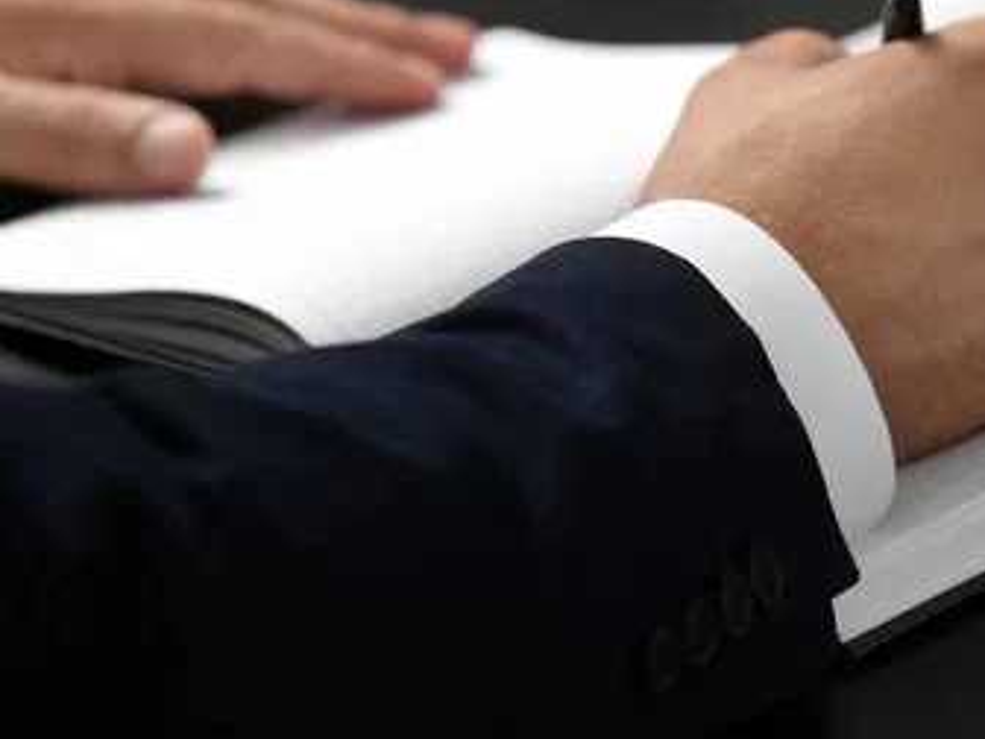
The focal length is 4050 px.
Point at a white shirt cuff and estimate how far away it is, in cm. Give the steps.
Pixel: (790, 347)
Endpoints: (690, 203), (889, 505)
Size in the image = √((889 - 690)² + (505 - 203)²) = 362 px
Real size ≈ 7.1 cm
Distance = focal length × real size / size in the image = 4050 × 7.1 / 362 = 79.4 cm
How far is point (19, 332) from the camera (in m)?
0.856
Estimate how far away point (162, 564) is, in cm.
71.4
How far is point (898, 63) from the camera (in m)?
0.845
